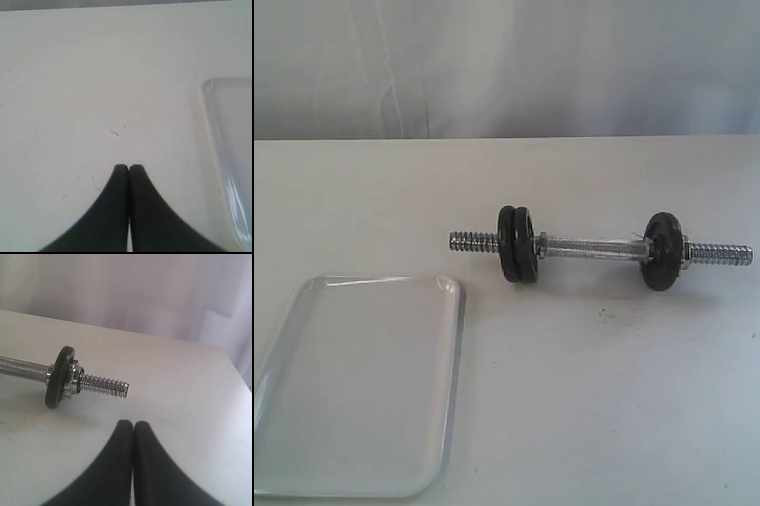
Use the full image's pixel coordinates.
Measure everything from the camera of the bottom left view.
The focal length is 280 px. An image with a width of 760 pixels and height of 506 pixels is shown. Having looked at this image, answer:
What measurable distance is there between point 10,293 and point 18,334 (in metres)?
0.210

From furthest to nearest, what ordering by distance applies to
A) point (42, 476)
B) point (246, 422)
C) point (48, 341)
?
point (48, 341), point (246, 422), point (42, 476)

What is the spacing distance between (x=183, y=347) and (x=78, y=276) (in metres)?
0.335

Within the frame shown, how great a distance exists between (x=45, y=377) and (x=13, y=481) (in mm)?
150

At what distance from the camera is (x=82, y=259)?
2.328 feet

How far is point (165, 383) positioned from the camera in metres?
0.529

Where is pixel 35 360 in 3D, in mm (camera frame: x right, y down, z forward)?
(-172, -38, 537)

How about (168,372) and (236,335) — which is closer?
(168,372)

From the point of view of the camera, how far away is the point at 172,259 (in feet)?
2.301

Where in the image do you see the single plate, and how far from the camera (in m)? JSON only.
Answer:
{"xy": [59, 377], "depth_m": 0.387}

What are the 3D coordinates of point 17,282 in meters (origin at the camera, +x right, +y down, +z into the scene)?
(-0.291, -0.263, 0.750)

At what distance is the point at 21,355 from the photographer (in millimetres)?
547

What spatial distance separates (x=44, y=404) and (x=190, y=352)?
39.5cm

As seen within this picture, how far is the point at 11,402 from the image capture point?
0.420 m

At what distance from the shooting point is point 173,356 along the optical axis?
64.5 centimetres

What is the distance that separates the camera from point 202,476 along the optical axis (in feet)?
1.142

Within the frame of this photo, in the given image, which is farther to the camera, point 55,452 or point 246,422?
point 246,422

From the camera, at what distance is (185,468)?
35.4cm
